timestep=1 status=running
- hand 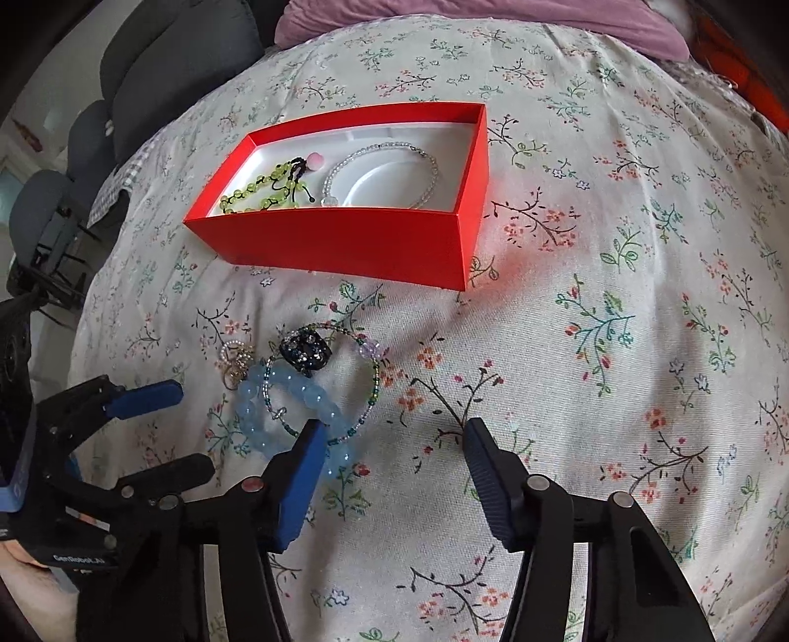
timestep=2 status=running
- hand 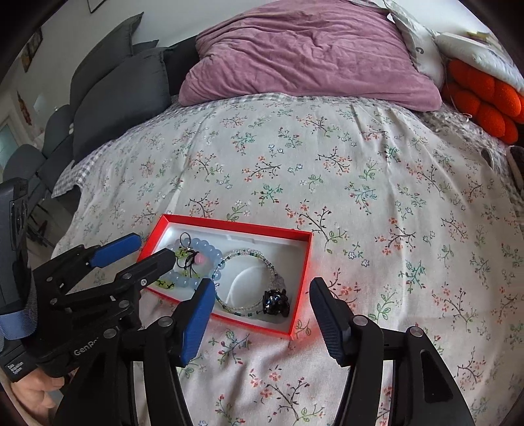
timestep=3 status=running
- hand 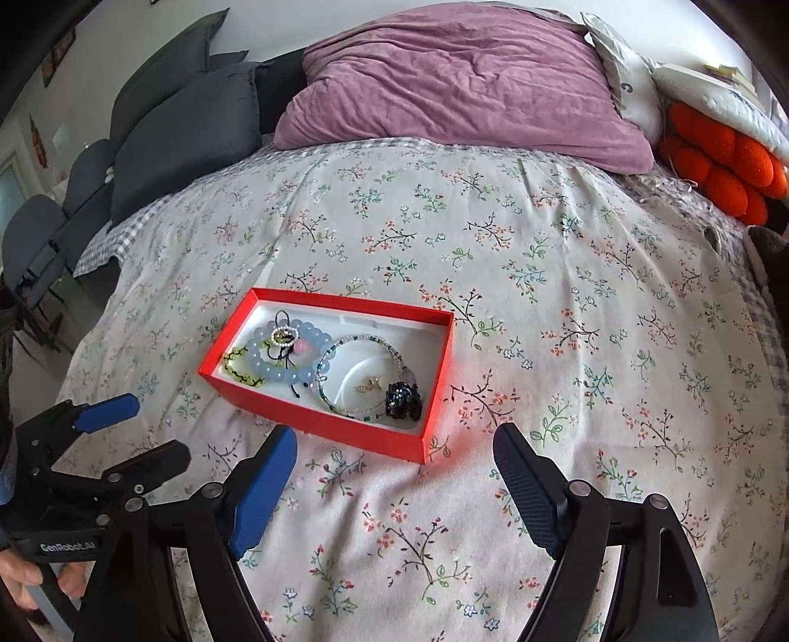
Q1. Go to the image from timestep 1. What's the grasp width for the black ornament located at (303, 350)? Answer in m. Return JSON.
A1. {"answer_m": 0.021}

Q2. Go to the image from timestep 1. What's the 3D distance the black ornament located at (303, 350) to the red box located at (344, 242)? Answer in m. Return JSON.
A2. {"answer_m": 0.056}

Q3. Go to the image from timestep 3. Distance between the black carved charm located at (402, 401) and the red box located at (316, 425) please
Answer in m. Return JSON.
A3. {"answer_m": 0.065}

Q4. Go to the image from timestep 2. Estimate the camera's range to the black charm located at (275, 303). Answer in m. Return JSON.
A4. {"answer_m": 0.153}

